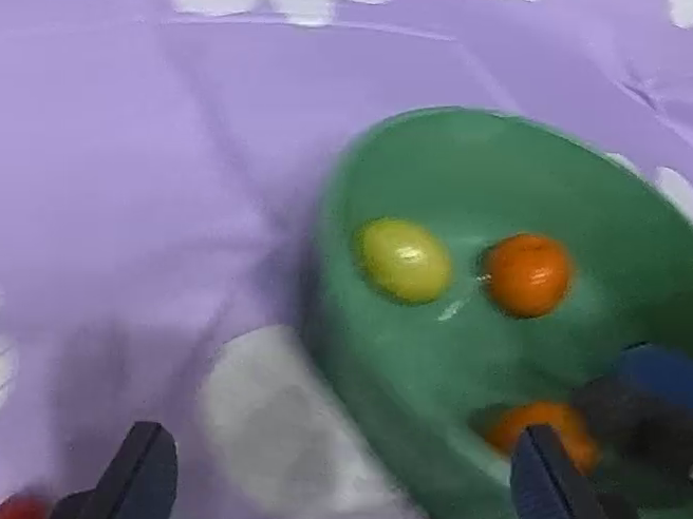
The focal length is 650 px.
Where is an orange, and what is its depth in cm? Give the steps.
Pixel: (528, 269)
Edges: (521, 234), (535, 316)
Span in the image = √((535 − 521)² + (316 − 234)²) = 83 px
Real span ≈ 4.1 cm
Distance from the camera = focal length × real span / span in the image = 650 × 4.1 / 83 = 32.1 cm
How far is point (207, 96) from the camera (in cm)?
35.3
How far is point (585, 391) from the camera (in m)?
0.157
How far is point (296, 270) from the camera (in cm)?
27.3
